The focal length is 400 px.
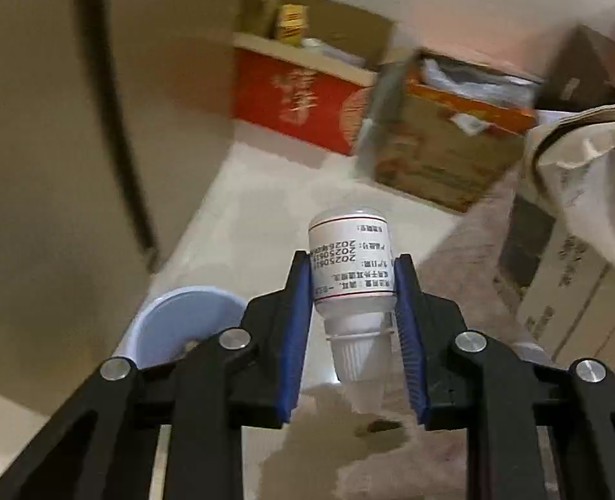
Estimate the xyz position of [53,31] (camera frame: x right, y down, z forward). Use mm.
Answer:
(-297, -220, 330)

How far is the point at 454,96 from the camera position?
936 millimetres

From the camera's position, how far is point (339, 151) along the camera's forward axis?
4.113 feet

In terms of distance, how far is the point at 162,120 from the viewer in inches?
26.79

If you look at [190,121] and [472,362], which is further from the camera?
[190,121]

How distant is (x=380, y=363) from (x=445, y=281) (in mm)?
355

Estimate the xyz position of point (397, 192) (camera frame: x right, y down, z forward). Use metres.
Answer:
(0.278, -0.176, 1.210)

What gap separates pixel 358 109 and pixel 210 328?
73.2 cm

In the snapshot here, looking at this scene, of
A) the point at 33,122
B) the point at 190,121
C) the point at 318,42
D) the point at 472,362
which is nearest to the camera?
the point at 472,362

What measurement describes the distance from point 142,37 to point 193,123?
0.336 metres

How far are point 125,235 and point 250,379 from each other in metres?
0.713

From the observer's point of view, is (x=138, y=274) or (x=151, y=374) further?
(x=138, y=274)

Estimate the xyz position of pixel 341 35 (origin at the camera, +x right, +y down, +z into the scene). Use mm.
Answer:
(97, -670, 1126)

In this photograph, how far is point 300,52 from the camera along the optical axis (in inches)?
38.62

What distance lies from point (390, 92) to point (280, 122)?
0.393 m

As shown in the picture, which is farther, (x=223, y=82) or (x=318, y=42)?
(x=318, y=42)

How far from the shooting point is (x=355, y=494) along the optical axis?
49.5cm

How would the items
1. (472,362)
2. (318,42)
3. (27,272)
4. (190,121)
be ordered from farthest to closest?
(318,42) → (190,121) → (27,272) → (472,362)

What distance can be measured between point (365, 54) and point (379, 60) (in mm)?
51

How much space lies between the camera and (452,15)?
3.152ft

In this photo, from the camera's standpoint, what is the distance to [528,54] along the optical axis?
0.961m

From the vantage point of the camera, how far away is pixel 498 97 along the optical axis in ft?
3.002

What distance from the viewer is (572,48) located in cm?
80.8
